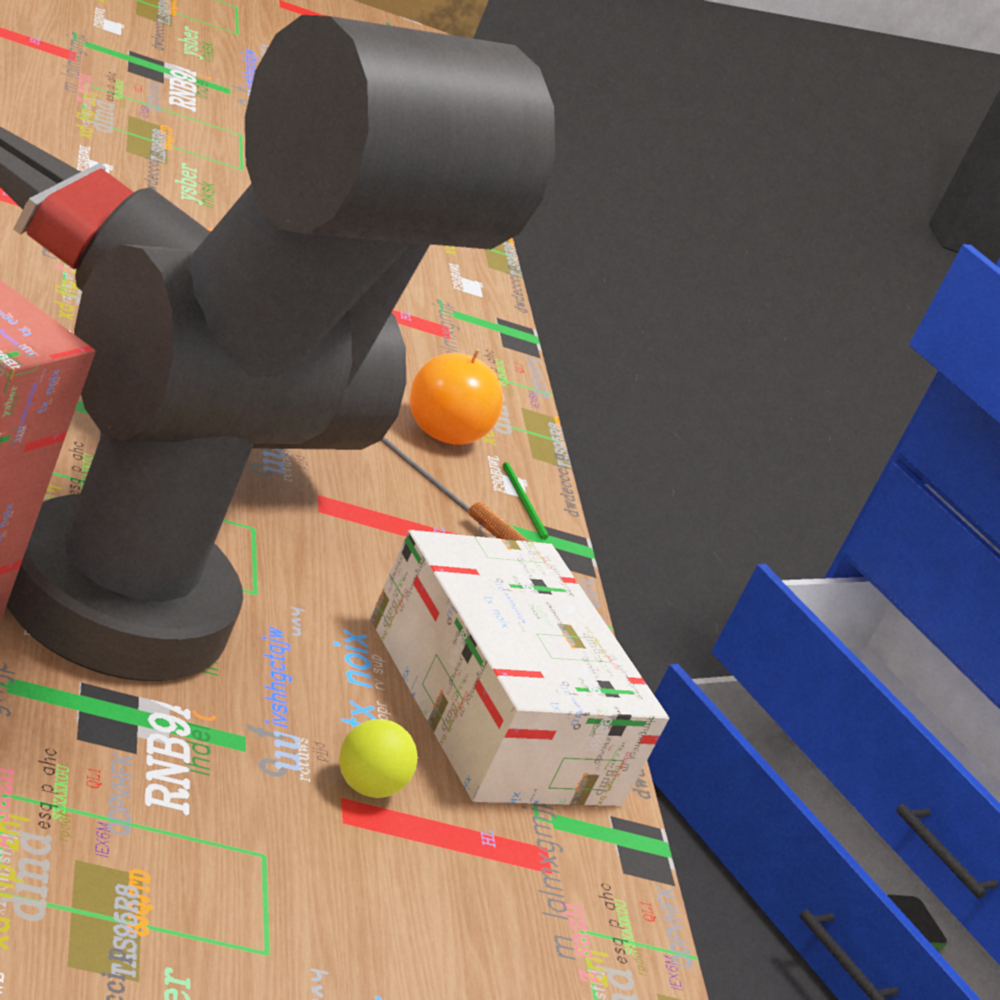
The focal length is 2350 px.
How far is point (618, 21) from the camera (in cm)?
484.0
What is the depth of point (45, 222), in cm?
137.0
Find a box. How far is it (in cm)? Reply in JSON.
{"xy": [516, 671], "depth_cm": 123.5}
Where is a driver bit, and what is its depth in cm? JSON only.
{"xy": [525, 501], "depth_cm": 153.3}
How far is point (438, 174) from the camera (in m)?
1.019
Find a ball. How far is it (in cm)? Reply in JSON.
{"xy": [378, 758], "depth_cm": 117.9}
